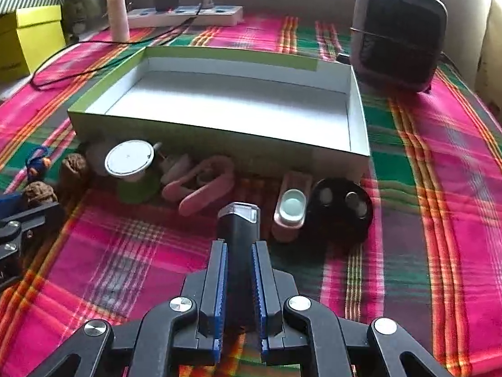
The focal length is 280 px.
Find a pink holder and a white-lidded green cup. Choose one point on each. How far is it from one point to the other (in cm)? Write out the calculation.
Pink holder: pixel (290, 209), depth ≈ 15.5 cm
White-lidded green cup: pixel (130, 166), depth ≈ 16.5 cm
Gap across the image ≈ 10.0 cm
Depth gap = 16.5 - 15.5 = 1.0 cm
Distance = √(gap across the image² + depth gap²) = √(10.0² + 1.0²) = 10.0 cm
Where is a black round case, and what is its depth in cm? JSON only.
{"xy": [340, 207], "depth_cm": 15.9}
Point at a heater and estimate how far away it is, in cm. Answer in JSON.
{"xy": [399, 35], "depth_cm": 25.1}
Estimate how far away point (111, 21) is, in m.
0.390
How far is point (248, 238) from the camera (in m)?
0.126
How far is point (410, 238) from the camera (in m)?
0.161
